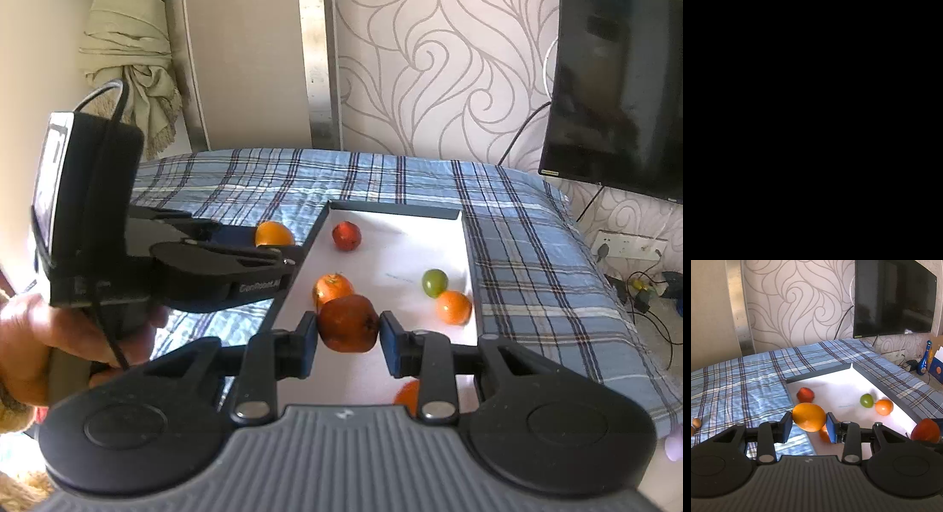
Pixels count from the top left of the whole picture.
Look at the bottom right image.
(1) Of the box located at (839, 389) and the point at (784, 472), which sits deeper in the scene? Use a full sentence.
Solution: When the box located at (839, 389) and the point at (784, 472) are compared by camera distance, the farther is the box located at (839, 389).
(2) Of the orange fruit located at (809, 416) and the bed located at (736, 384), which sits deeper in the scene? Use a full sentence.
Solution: When the orange fruit located at (809, 416) and the bed located at (736, 384) are compared by camera distance, the farther is the bed.
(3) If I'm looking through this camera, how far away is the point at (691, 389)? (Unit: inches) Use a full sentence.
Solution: In this image, the depth of the point at (691, 389) is roughly 12.6 in.
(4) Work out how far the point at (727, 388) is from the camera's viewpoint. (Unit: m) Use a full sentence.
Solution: The point at (727, 388) appears at a camera distance of 0.343 m.
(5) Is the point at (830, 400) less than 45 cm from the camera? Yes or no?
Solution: yes
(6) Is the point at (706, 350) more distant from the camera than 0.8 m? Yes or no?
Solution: no
